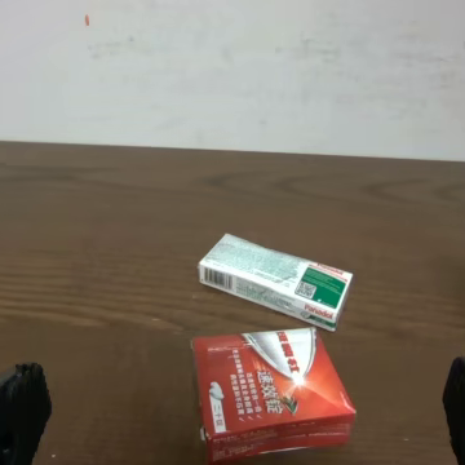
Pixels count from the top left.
Input: Looking at this photo, what's the depth of the white-and-green box near (275, 279) (millimeters)? Digits only.
Output: 334
Input: Set the gripper width for the white-and-green box near (275, 279): how wide is it (millimeters)? Digits only.
Output: 47
Input: What distance separates the red box near (270, 393) from the white-and-green box near (275, 279) (millimeters)? Digits only.
Output: 110
Input: Work out how long the white-and-green box near (275, 279) is. Use millimeters. Digits only.
Output: 117
Input: What depth would a depth sensor at the camera report for the red box near (270, 393) (millimeters)? Digits only.
Output: 239
